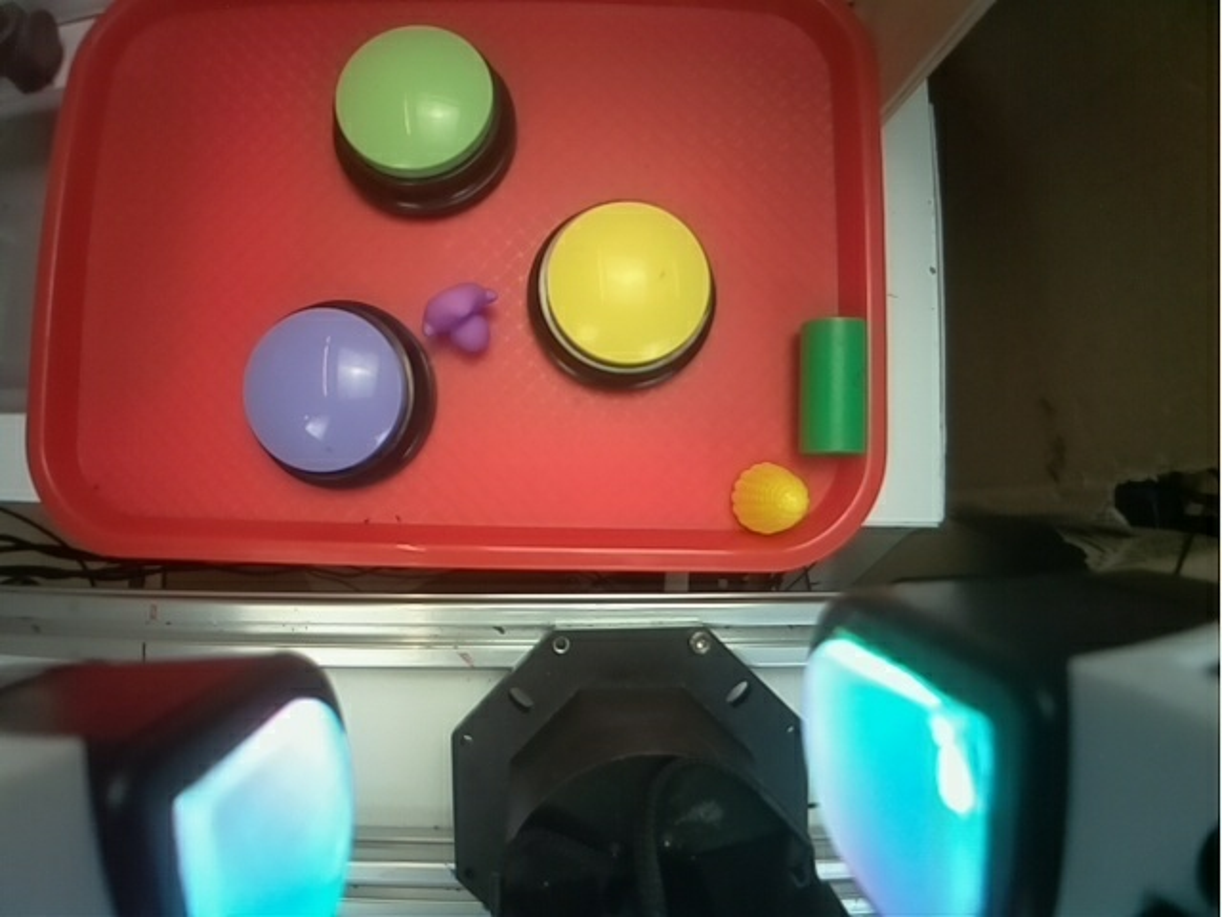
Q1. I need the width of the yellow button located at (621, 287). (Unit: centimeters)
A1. Looks like 7.3 cm.

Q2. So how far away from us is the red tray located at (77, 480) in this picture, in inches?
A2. Maybe 11.2 in.

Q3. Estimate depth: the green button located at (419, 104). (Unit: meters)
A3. I'd estimate 0.269 m.

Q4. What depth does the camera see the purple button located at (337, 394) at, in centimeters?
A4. 26.5 cm.

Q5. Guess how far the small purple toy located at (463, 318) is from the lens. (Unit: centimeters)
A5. Looks like 27.2 cm.

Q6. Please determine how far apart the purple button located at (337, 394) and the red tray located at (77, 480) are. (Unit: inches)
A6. Around 5.6 in, point to point.

